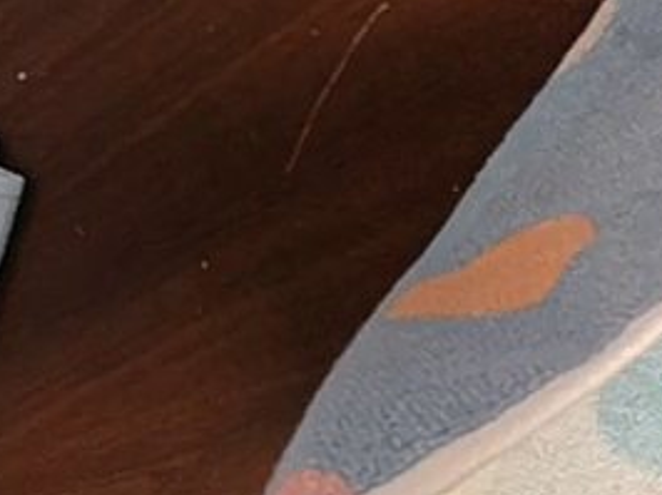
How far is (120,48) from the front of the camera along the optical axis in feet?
0.818

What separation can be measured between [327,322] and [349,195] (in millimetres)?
36

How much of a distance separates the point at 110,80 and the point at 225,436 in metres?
0.115

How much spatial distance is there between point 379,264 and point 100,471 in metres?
0.115

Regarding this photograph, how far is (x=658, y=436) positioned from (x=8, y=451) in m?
0.208

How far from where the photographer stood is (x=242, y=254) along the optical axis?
0.241 m

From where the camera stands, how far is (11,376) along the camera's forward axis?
0.268m

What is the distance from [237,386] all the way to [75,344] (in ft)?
0.187

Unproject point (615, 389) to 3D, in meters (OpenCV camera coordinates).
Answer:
(0.075, 0.038, 0.211)

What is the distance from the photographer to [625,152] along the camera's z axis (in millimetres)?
197

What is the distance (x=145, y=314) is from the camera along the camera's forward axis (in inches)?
9.89

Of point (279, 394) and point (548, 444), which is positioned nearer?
point (548, 444)

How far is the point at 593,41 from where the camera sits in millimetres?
207

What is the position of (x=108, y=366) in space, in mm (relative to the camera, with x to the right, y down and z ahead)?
(-70, 38, 257)

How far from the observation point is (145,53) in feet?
0.809

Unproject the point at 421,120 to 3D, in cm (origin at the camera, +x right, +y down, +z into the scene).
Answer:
(2.5, -3.4, 22.5)

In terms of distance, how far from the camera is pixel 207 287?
0.803 ft

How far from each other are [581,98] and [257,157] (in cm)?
9.2

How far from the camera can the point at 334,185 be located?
23.3 centimetres
